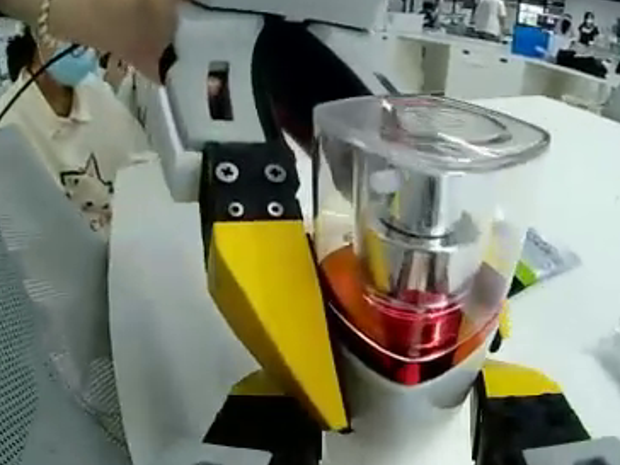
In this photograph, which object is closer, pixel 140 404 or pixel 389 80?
pixel 389 80

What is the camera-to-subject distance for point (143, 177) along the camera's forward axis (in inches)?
19.98

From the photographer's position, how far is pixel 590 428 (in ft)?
0.48

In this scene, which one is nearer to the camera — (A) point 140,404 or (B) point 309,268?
(B) point 309,268

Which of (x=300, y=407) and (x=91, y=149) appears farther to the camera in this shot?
(x=91, y=149)

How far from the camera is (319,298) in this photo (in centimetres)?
7.7

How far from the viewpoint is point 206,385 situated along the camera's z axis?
21.9 cm

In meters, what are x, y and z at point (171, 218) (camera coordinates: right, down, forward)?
(-0.165, -0.013, 0.402)

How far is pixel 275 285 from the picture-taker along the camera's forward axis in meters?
0.08

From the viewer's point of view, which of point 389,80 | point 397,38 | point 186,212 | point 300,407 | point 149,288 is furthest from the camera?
point 397,38

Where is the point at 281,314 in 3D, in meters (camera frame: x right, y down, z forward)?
(-0.006, 0.017, 0.074)

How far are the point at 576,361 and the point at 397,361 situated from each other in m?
0.21

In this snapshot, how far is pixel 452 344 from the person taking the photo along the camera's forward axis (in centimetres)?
6.8

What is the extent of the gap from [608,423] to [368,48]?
10.04 inches

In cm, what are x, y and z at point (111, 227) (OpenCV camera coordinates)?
(-24.7, -0.1, 39.5)

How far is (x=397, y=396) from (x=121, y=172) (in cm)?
58.2

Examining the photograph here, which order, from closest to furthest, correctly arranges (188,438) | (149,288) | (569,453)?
(569,453) < (188,438) < (149,288)

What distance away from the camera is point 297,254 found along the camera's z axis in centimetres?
8.0

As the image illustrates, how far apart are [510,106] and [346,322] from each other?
0.93 meters

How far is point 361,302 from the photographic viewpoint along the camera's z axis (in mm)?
70

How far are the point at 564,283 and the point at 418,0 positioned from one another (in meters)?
6.08

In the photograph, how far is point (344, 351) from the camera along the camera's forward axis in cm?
7.8

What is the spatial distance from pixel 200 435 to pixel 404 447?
0.512 ft
